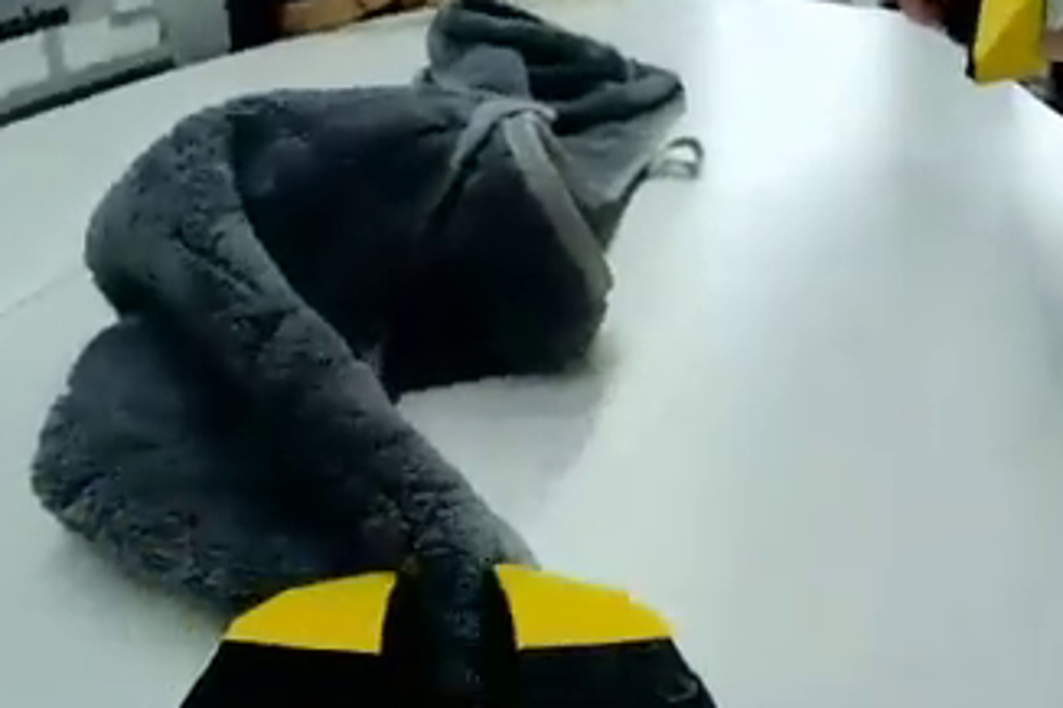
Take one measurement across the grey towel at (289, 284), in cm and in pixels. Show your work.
True size ≈ 13.1 cm
Edges: (97, 217), (534, 371)
Apparent size = √((534 - 97)² + (371 - 217)²) = 463 px
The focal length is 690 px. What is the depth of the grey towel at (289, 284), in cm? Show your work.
Distance = focal length · true size / apparent size = 690 · 13.1 / 463 = 19.5 cm
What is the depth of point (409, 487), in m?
0.120
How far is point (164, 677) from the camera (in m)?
0.108
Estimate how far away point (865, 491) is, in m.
0.133
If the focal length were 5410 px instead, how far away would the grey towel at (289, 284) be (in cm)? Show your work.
Distance = focal length · true size / apparent size = 5410 · 13.1 / 463 = 153.1 cm
